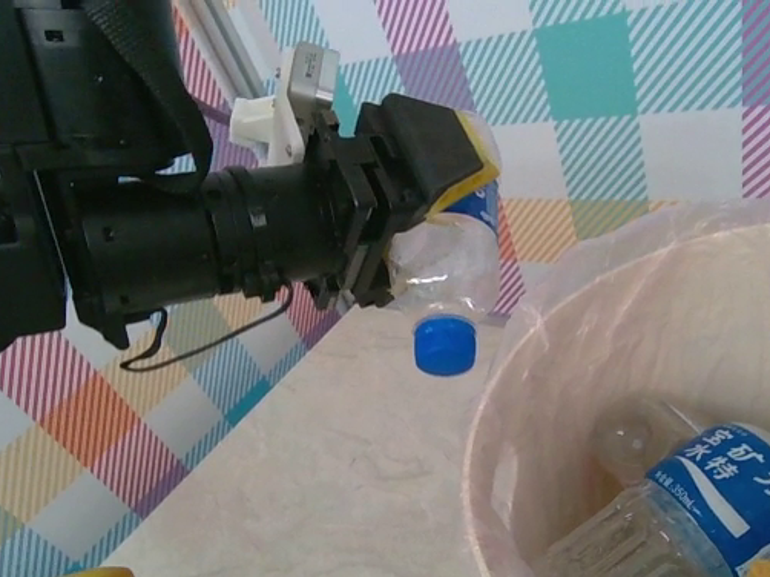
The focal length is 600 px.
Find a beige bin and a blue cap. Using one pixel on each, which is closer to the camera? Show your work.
Beige bin: pixel (741, 310), depth ≈ 32.9 cm
Blue cap: pixel (445, 338), depth ≈ 28.2 cm
Comparison: 28.2 < 32.9
Closer: blue cap
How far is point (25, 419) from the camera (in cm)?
68.2
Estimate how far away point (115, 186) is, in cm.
24.0
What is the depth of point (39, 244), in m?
0.22
